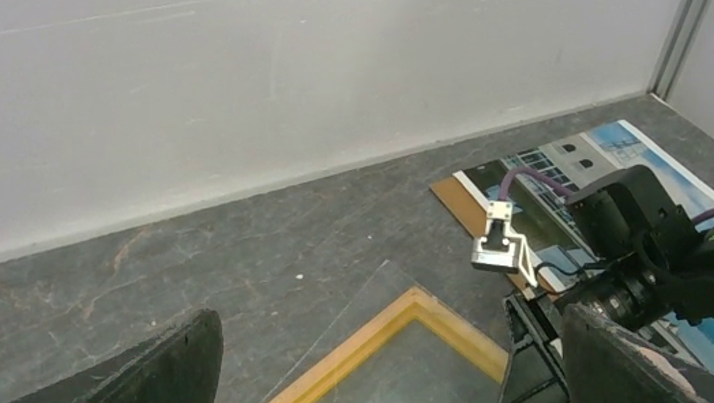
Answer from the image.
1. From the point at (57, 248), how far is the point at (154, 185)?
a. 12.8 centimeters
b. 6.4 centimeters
a
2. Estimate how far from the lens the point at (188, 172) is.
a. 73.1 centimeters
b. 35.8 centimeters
a
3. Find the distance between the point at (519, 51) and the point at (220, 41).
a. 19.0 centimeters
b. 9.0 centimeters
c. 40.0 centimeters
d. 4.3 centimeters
c
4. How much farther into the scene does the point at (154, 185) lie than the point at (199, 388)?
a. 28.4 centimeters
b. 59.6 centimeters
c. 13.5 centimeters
b
